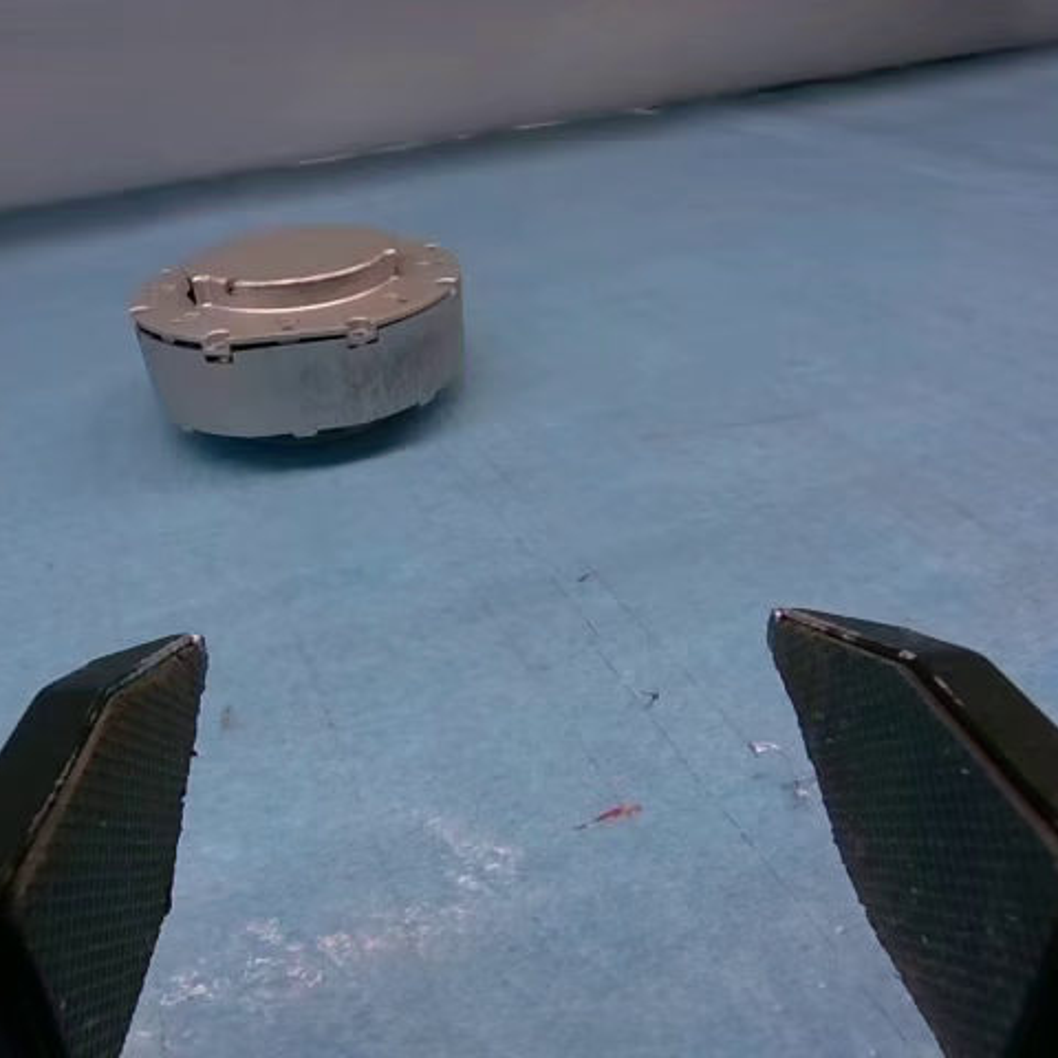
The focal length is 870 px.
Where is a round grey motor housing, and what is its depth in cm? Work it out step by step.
Pixel: (296, 331)
Opposite edges: (147, 362), (460, 299)
Span in the image = √((460 - 147)² + (362 - 299)²) = 319 px
Physical span ≈ 8.3 cm
Distance = focal length · physical span / span in the image = 870 · 8.3 / 319 = 22.6 cm
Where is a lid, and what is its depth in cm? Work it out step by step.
Pixel: (289, 285)
Opposite edges: (139, 291), (456, 281)
Span in the image = √((456 - 139)² + (291 - 281)²) = 317 px
Physical span ≈ 8.5 cm
Distance = focal length · physical span / span in the image = 870 · 8.5 / 317 = 23.3 cm
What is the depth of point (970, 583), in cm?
17.6
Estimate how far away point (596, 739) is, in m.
0.147
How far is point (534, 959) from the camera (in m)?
0.117
